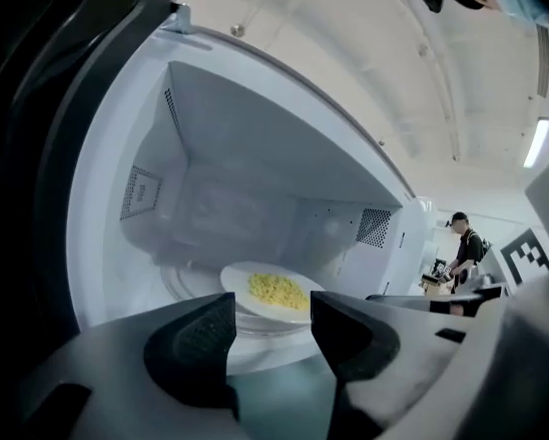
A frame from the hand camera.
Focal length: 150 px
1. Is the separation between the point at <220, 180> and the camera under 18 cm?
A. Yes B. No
B
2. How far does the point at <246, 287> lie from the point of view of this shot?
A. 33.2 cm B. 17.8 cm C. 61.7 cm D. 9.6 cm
B
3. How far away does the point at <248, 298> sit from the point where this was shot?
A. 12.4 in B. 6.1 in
B
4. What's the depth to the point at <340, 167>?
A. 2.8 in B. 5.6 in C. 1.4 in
B
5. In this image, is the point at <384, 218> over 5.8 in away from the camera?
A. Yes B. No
A
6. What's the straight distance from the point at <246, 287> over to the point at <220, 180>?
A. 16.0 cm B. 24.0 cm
B
